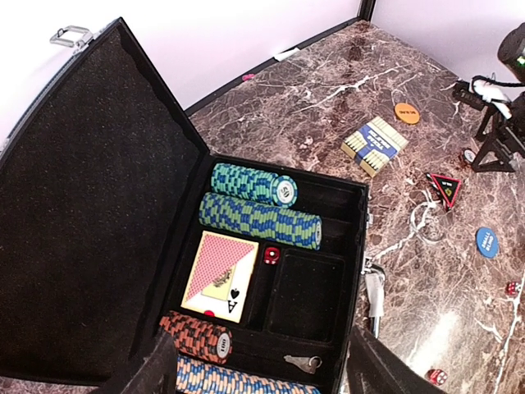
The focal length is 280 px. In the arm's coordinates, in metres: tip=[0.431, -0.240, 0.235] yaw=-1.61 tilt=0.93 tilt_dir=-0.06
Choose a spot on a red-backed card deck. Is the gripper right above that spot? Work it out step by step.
Red-backed card deck: pixel (217, 285)
Spot straight below the gripper: (259, 344)
Offset right in the image ≈ -0.043 m
Offset up in the image ≈ 0.063 m
Image right, in the arm's axes = (cos(yaw), sin(yaw)) = (cos(-1.61), sin(-1.61)) = (-0.039, -0.999)
Image up, in the arm's axes = (-sin(yaw), cos(yaw)) = (0.999, -0.039)
Move = offset right · image right + offset up · image up = -0.043 · (-0.039, -0.999) + 0.063 · (0.999, -0.039) = (0.065, 0.040) m
Target = tip + move = (0.431, -0.240) + (0.065, 0.040) = (0.496, -0.200) m
Distance to move = √(0.065² + 0.040²) = 0.076 m
Lined up (within 0.02 m)? 0.076 ≥ 0.02, so no
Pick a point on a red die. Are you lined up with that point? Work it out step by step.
Red die: pixel (272, 254)
Spot straight below the gripper: (259, 344)
Offset right in the image ≈ 0.017 m
Offset up in the image ≈ 0.100 m
Image right, in the arm's axes = (cos(yaw), sin(yaw)) = (cos(-1.61), sin(-1.61)) = (-0.039, -0.999)
Image up, in the arm's axes = (-sin(yaw), cos(yaw)) = (0.999, -0.039)
Move = offset right · image right + offset up · image up = 0.017 · (-0.039, -0.999) + 0.100 · (0.999, -0.039) = (0.099, -0.021) m
Target = tip + move = (0.431, -0.240) + (0.099, -0.021) = (0.530, -0.261) m
Distance to move = √(0.099² + (-0.021)²) = 0.101 m
Lined up (within 0.02 m)? 0.101 ≥ 0.02, so no
